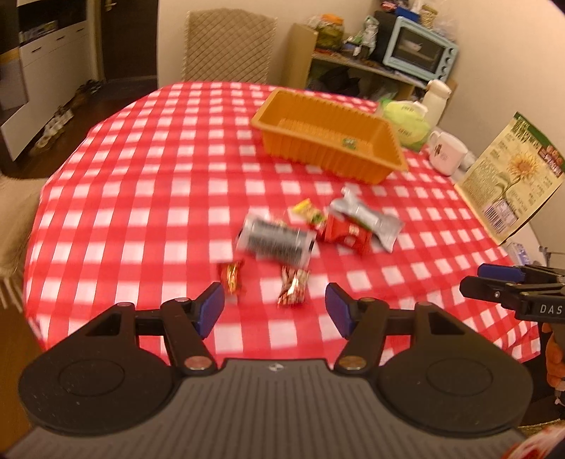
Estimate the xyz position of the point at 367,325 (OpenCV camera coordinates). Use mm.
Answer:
(30, 34, 78)

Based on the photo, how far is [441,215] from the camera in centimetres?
43.8

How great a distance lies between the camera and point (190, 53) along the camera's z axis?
3.302ft

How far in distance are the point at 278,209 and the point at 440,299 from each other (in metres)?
0.268

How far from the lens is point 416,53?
3.441 ft

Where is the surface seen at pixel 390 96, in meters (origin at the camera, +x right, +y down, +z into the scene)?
(0.640, -0.704, 1.243)

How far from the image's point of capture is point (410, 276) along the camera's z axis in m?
0.328

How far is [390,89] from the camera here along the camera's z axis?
1235mm

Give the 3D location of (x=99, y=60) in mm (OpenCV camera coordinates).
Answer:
(-2059, -1895, 2111)

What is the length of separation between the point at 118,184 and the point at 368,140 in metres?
0.512

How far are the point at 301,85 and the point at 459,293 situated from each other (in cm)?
109.2

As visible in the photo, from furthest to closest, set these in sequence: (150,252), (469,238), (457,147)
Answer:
(457,147), (469,238), (150,252)

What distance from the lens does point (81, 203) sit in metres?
0.312

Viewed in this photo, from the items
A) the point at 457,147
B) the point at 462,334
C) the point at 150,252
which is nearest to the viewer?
the point at 462,334

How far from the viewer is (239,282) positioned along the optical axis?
0.929 feet

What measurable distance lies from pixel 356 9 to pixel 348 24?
0.112 metres

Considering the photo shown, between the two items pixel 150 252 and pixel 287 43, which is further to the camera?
pixel 287 43

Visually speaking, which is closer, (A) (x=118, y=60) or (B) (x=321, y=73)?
(B) (x=321, y=73)

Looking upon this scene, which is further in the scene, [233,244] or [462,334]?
[233,244]

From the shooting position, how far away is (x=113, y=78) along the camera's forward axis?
93.88 inches

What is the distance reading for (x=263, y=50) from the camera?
1.081 m

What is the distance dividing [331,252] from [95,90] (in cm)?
308.5

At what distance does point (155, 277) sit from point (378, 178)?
0.383 metres
